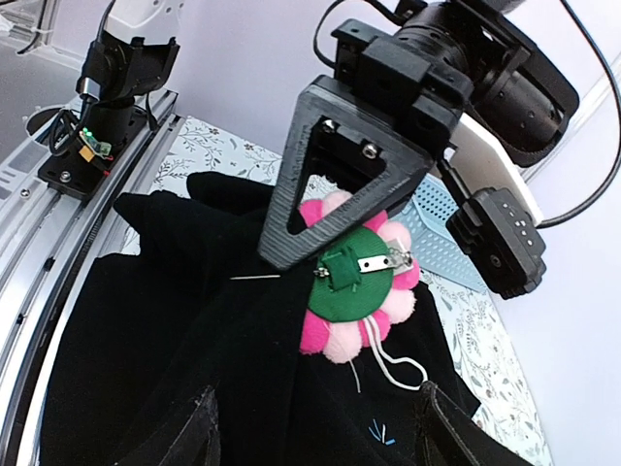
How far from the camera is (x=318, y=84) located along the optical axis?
0.448 feet

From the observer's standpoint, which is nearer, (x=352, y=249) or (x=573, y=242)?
(x=352, y=249)

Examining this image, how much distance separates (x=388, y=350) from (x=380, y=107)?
0.300 metres

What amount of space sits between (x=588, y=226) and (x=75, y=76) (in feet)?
3.167

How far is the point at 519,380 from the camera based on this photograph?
505mm

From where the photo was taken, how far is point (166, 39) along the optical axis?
0.863 feet

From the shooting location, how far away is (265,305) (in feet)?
0.402

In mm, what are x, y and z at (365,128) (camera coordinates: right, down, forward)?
(22, -43, 131)

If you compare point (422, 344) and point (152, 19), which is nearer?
point (152, 19)

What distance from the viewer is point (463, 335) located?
49.7 cm

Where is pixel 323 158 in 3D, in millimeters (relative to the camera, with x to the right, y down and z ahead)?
(5, -34, 152)

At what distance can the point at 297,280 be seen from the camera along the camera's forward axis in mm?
127

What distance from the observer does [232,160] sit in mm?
472

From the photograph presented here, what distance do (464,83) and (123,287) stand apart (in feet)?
0.884

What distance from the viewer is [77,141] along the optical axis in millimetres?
265

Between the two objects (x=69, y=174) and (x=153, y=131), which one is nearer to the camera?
(x=69, y=174)

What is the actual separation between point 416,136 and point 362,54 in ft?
0.130
